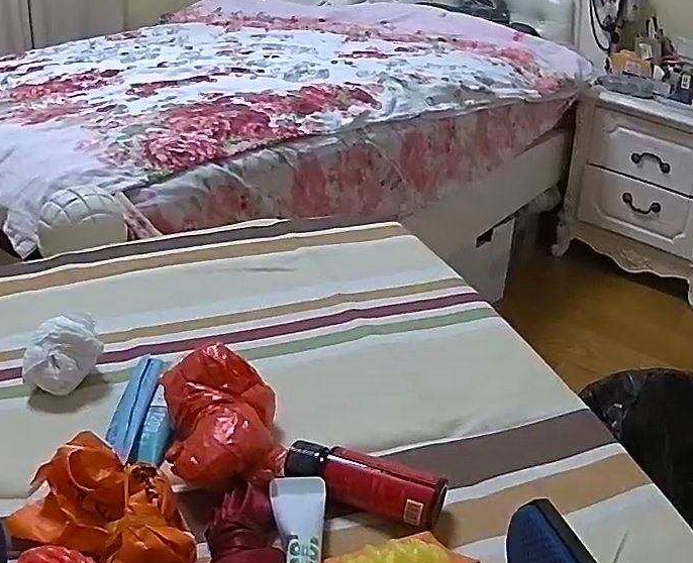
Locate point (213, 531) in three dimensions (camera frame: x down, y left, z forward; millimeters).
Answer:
(97, 50, 223)

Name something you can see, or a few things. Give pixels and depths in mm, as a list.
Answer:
- bed (206, 119): 806 mm

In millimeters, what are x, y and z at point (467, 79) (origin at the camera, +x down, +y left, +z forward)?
(-433, -266, 1265)

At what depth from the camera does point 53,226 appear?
0.544m

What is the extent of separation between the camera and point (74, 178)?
618 mm

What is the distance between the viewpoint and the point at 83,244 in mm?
553

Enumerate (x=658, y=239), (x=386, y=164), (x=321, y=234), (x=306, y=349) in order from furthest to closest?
(x=658, y=239), (x=386, y=164), (x=321, y=234), (x=306, y=349)

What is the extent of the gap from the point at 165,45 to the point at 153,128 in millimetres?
1115

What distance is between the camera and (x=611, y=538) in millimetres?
244

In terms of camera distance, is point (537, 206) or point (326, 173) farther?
point (537, 206)

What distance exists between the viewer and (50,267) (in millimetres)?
442

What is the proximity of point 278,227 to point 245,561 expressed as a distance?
0.347 m

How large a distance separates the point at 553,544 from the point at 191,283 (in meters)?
0.359

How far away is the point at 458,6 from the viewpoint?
2.098 meters

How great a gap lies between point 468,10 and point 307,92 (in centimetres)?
136.3

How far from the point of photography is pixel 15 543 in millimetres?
222

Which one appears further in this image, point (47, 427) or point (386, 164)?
point (386, 164)

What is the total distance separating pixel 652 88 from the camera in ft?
5.756
